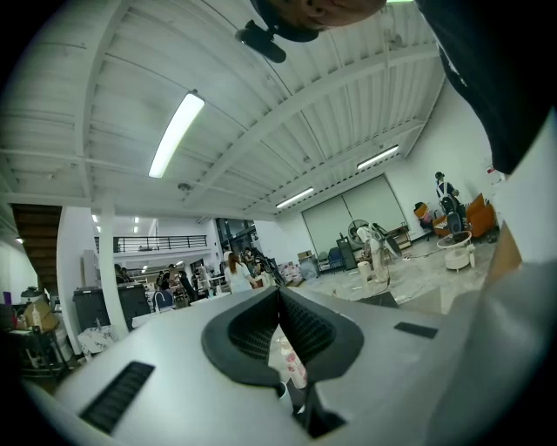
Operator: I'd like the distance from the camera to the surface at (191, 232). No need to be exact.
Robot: 4.8 m.
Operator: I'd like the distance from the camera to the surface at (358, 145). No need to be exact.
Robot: 2.5 m.
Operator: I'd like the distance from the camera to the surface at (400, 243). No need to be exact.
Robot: 3.4 m.
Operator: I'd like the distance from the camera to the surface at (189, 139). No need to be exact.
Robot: 1.3 m.
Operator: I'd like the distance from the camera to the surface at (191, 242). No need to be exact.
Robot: 4.8 m.
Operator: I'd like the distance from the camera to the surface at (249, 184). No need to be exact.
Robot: 2.9 m.
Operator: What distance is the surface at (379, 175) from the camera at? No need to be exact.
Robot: 3.8 m.
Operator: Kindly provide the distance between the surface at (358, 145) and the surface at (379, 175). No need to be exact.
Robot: 2.1 m.
